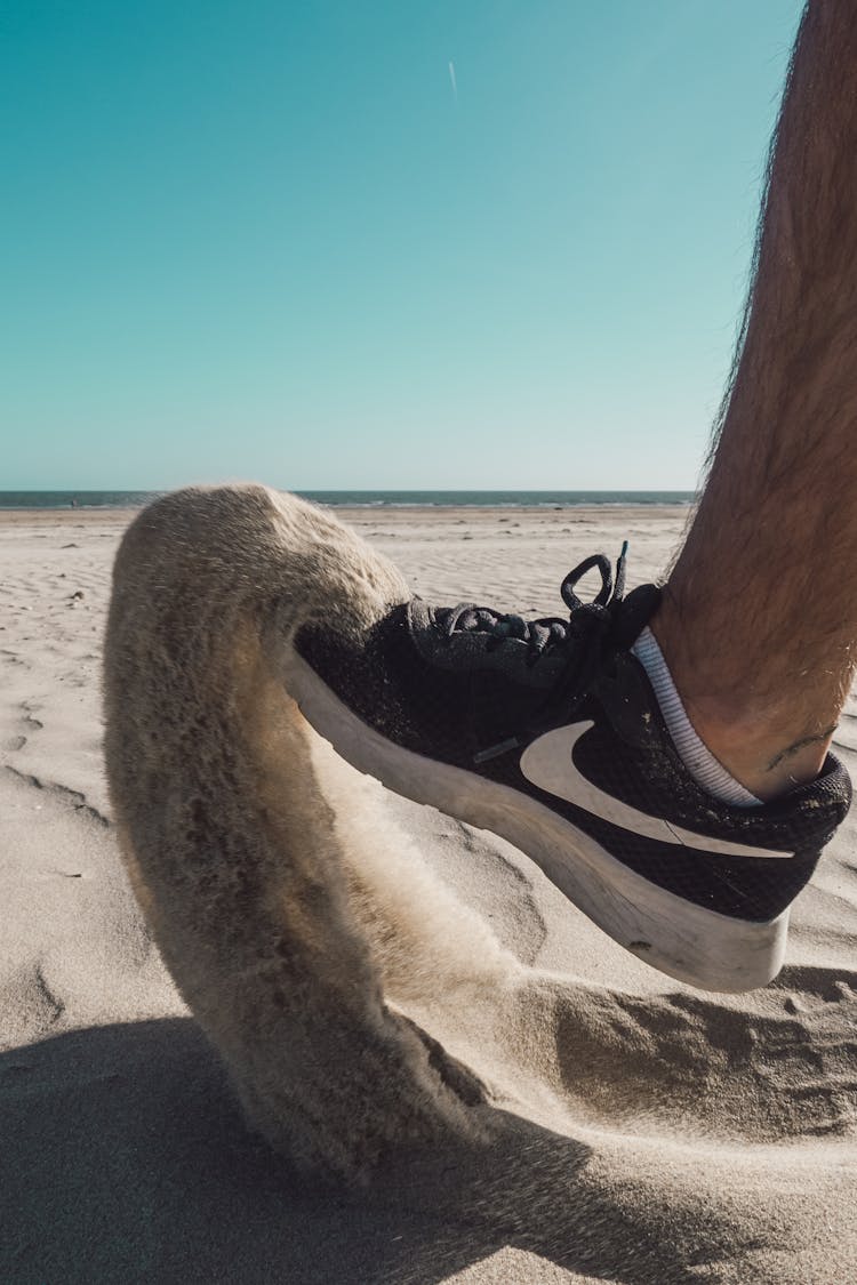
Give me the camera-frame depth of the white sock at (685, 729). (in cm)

45.8 cm

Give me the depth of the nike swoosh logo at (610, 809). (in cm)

47.8 cm

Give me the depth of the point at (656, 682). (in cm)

46.5 cm

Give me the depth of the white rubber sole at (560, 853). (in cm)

50.5 cm

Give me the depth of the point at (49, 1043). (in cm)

54.0 cm

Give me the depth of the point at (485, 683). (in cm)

49.1 cm

